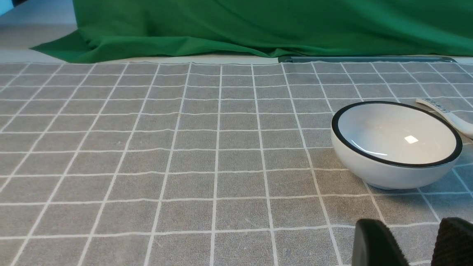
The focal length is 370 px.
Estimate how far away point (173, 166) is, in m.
0.376
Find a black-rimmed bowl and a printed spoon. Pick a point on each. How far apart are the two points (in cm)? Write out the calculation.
Black-rimmed bowl: at (395, 143), depth ~ 36.7 cm
Printed spoon: at (465, 123), depth ~ 44.4 cm
Gap across the image ~ 11.2 cm
Depth gap = 44.4 - 36.7 = 7.7 cm
Distance = sqrt(gap across the image**2 + depth gap**2) = sqrt(11.2**2 + 7.7**2) = 13.6 cm
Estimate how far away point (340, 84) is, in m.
0.543
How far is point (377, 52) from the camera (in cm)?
63.2
